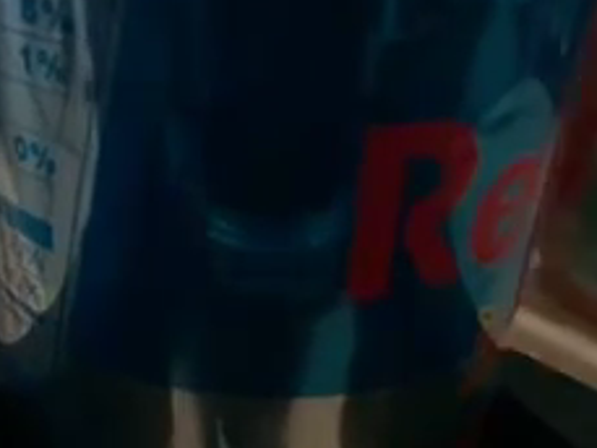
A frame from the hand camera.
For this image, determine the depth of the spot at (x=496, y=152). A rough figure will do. 69 mm
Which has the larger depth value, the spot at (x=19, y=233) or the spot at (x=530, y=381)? the spot at (x=530, y=381)
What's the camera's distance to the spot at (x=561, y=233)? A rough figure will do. 212 mm
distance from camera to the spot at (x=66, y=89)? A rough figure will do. 61 mm
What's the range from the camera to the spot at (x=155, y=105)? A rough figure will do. 61 mm
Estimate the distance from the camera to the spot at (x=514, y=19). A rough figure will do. 63 mm
